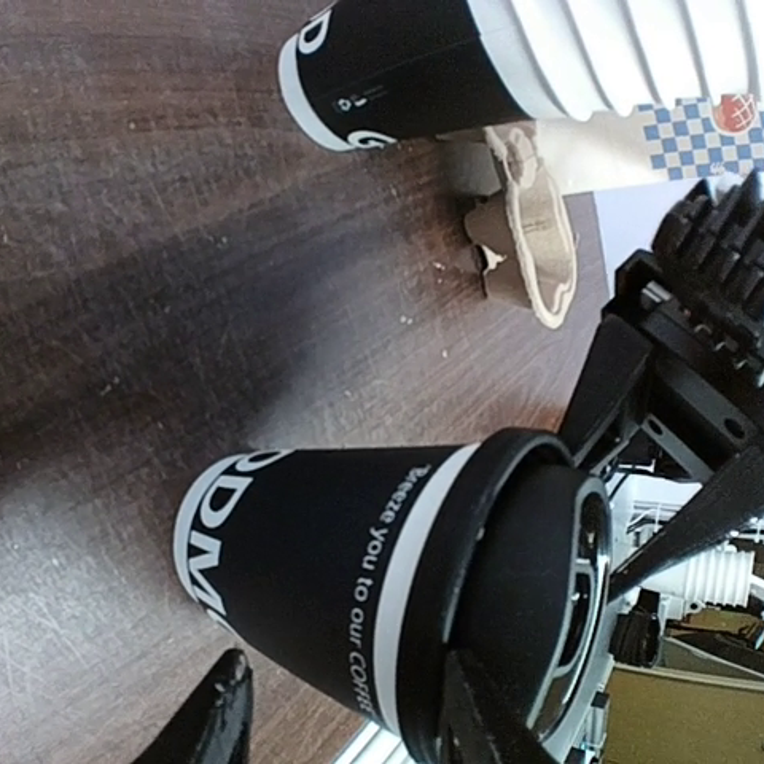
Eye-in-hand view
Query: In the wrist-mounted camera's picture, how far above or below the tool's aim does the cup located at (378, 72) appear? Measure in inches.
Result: 4.9 in up in the wrist view.
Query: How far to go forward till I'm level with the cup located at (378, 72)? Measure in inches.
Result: Around 5.4 in forward.
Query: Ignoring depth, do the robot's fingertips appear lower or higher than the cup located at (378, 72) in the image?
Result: The robot's fingertips are lower in the image.
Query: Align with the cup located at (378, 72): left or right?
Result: That's right.
